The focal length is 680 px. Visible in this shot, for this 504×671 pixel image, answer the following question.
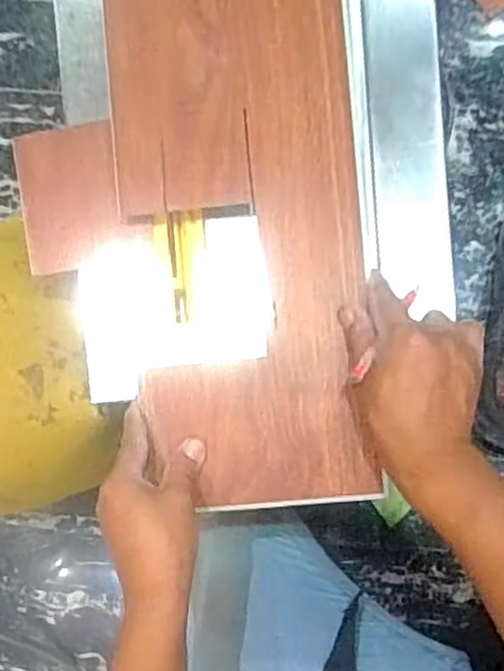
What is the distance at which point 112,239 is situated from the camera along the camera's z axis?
0.56 m

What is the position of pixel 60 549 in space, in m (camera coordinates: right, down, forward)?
(-0.231, 0.260, 0.776)

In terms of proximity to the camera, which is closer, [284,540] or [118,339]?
[118,339]

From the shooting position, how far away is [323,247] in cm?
54.1

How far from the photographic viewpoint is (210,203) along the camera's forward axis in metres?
0.55

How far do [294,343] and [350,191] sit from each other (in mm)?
117

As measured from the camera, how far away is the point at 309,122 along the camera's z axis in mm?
554

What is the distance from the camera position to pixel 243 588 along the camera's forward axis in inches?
23.25

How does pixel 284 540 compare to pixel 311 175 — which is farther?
pixel 284 540

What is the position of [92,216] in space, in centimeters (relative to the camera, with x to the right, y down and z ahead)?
(-12.7, -8.8, 55.8)

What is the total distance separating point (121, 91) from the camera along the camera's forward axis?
563mm

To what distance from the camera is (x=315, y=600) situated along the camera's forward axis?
0.58 metres

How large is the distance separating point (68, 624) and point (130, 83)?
582mm

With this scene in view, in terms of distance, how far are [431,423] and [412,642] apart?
211 mm

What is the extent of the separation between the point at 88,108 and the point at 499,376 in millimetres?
469

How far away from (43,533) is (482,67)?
72.0 cm

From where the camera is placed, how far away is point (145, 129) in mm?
556

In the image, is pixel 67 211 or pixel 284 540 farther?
pixel 284 540

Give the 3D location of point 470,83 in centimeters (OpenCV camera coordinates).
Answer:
(23.4, -26.0, 83.8)

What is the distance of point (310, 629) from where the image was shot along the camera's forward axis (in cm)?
55.4
